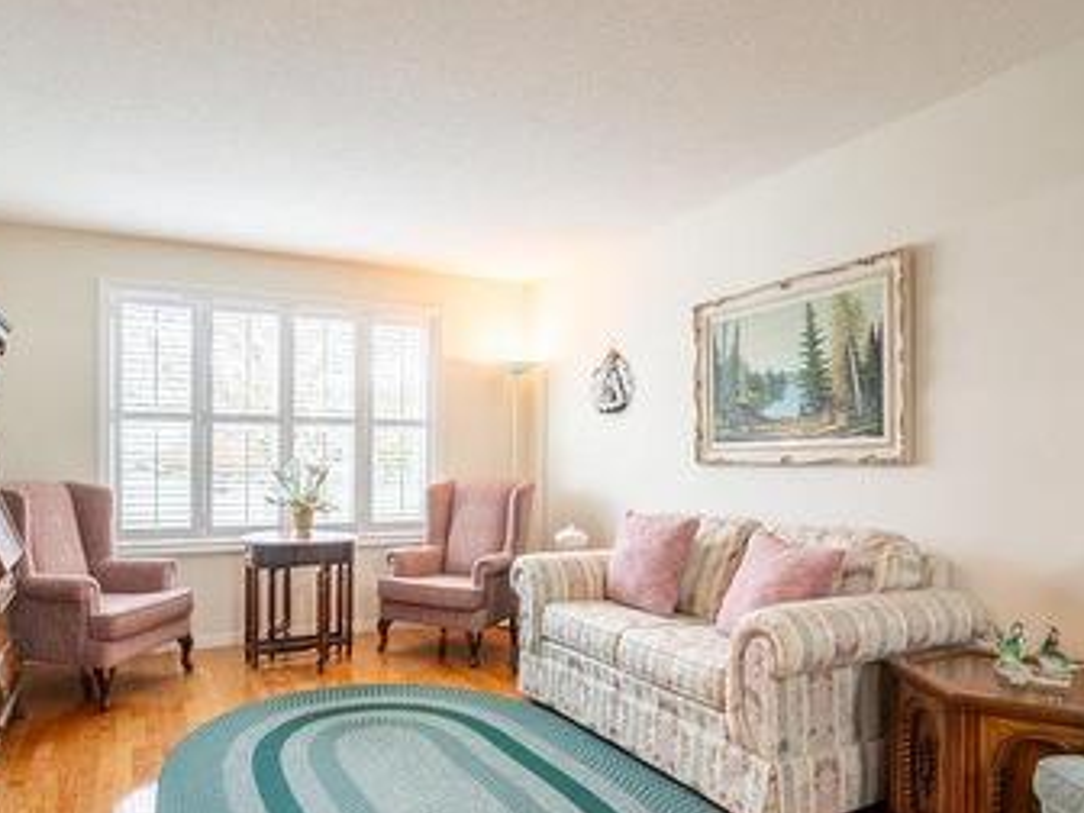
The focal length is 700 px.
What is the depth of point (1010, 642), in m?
2.043
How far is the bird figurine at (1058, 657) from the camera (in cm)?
200.1
